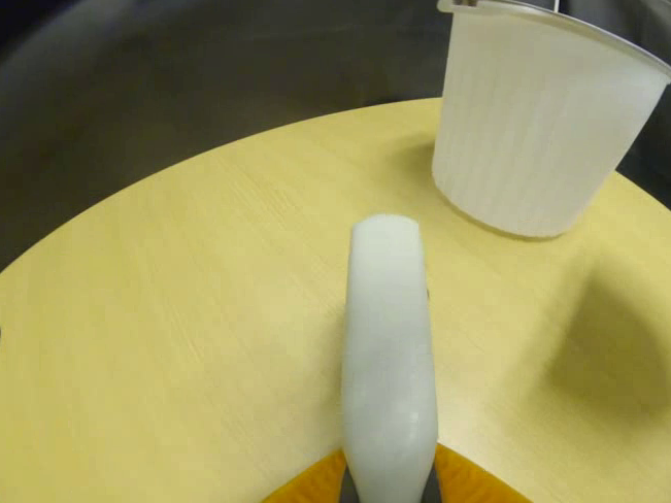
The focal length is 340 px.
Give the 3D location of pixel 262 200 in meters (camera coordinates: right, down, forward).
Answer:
(-0.073, -0.058, 0.316)

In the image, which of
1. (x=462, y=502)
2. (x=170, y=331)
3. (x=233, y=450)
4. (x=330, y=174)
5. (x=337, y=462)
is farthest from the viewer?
(x=330, y=174)

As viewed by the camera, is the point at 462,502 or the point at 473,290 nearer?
the point at 462,502

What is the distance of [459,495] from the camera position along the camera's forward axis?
0.249 ft

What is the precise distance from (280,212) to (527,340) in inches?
9.68

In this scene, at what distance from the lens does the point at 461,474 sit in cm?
8.9

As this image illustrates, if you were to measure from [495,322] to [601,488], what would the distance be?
0.603 ft

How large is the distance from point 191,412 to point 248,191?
0.786 ft

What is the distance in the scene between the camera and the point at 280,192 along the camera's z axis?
32.3 centimetres

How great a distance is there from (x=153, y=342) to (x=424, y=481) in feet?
0.707

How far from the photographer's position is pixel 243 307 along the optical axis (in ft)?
0.761

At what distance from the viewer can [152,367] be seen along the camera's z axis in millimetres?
200

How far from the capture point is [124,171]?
0.350m

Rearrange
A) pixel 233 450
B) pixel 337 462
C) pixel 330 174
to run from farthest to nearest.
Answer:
1. pixel 330 174
2. pixel 233 450
3. pixel 337 462

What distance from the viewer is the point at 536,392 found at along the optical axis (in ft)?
0.586

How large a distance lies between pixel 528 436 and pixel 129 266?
0.367 meters

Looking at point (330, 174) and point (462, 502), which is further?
point (330, 174)

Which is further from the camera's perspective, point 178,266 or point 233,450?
point 178,266

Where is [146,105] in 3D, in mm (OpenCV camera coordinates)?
(-222, -199, 295)

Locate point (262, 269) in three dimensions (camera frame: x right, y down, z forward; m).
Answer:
(-0.059, 0.015, 0.256)

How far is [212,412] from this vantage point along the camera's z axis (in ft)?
0.583

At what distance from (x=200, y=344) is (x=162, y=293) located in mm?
68

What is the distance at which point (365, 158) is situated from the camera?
36.4cm
